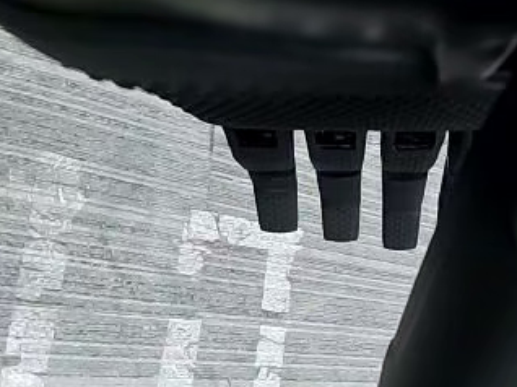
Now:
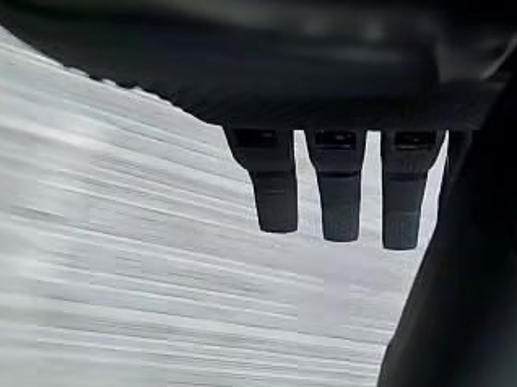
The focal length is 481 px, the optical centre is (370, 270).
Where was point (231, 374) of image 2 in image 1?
out of view
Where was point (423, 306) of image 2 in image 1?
on the gripper
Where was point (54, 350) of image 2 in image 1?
out of view
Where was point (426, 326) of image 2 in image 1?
on the gripper
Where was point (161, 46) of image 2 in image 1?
on the gripper
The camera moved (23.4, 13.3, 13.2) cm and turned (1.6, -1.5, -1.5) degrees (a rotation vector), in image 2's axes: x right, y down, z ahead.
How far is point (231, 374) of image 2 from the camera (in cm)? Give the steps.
Match in image 1: out of view, so can't triangulate
Depth: about 64.0 cm
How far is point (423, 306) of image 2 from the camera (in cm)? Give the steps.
Match in image 1: it moves with the camera, so can't triangulate
Depth: about 6.1 cm
